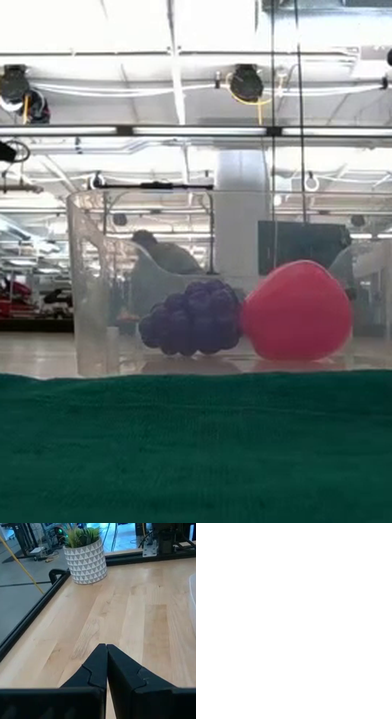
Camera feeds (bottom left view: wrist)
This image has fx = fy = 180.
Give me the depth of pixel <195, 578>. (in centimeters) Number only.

40.0

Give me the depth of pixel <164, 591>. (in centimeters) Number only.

47.6

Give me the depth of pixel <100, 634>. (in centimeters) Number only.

39.1

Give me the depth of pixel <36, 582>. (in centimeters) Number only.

302.1

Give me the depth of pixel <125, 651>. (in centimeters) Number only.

34.1

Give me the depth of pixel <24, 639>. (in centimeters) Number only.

42.8

